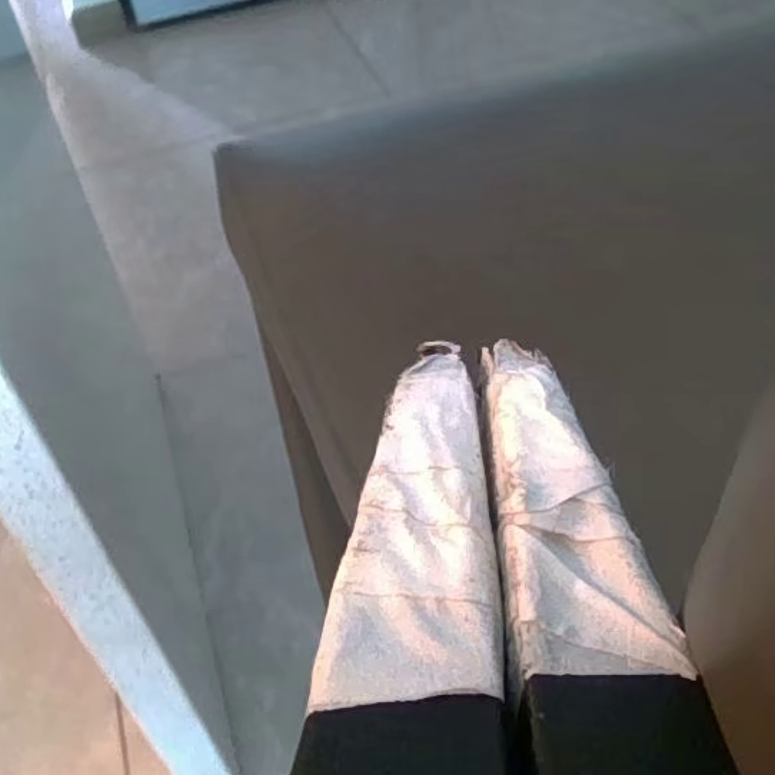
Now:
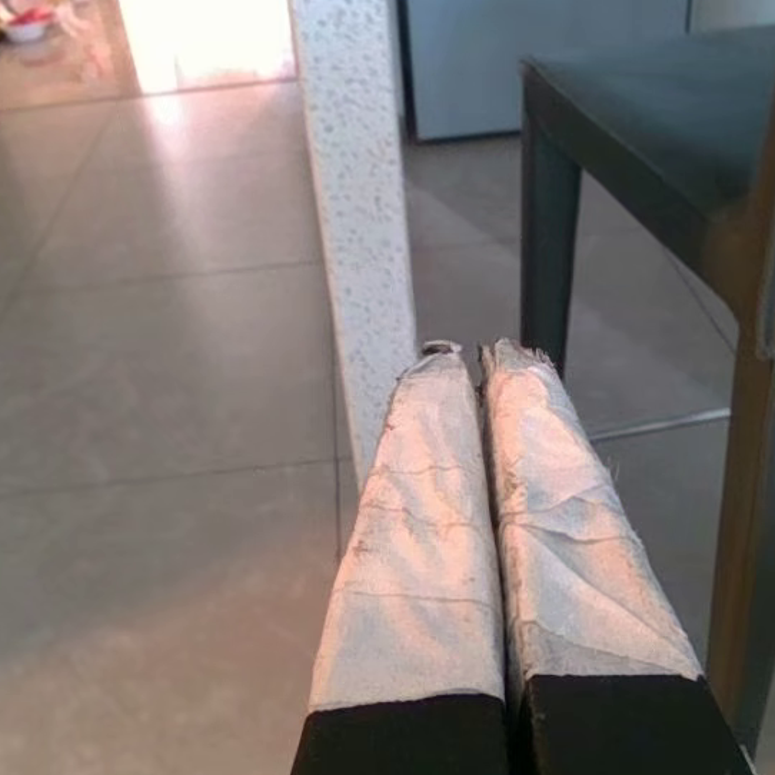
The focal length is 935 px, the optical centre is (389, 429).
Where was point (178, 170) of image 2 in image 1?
out of view
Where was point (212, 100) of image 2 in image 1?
out of view
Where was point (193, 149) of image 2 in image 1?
out of view
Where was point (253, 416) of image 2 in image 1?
out of view
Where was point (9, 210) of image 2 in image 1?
out of view
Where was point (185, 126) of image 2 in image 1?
out of view
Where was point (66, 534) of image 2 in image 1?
out of view
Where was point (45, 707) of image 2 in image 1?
out of view
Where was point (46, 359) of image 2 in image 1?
out of view
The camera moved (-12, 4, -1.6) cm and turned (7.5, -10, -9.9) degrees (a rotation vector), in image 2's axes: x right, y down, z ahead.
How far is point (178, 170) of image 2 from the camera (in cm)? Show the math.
Same point in image 1: out of view, so can't triangulate
Estimated depth ≈ 225.8 cm
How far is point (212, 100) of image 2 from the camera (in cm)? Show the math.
Same point in image 1: out of view, so can't triangulate
Estimated depth ≈ 265.9 cm
